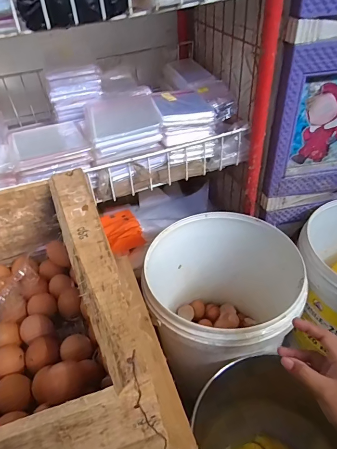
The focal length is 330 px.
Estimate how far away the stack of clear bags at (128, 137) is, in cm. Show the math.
Edge pixels: (121, 95), (121, 179)
Actual size ≈ 16.4 cm
Size in pixels = 179 − 95 = 84 px
Distance = focal length × actual size ÷ size in pixels = 330 × 16.4 ÷ 84 = 64.4 cm
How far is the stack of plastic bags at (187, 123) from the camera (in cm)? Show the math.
Edge pixels: (182, 90), (182, 163)
Actual size ≈ 14.4 cm
Size in pixels = 163 − 90 = 73 px
Distance = focal length × actual size ÷ size in pixels = 330 × 14.4 ÷ 73 = 65.1 cm
